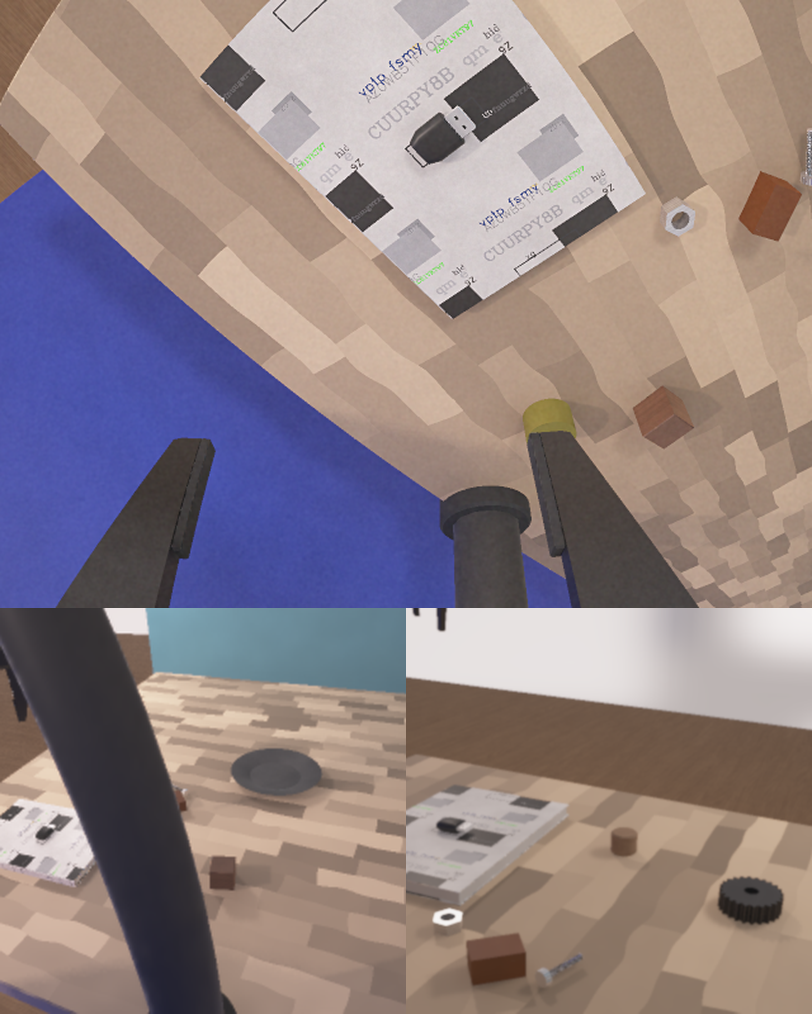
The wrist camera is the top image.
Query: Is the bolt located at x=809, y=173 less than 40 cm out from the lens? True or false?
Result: True.
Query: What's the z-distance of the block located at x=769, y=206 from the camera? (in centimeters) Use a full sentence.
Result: The estimated depth of the block located at x=769, y=206 from the camera is 26.0 cm.
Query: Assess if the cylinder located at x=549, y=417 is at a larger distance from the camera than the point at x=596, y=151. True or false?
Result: True.
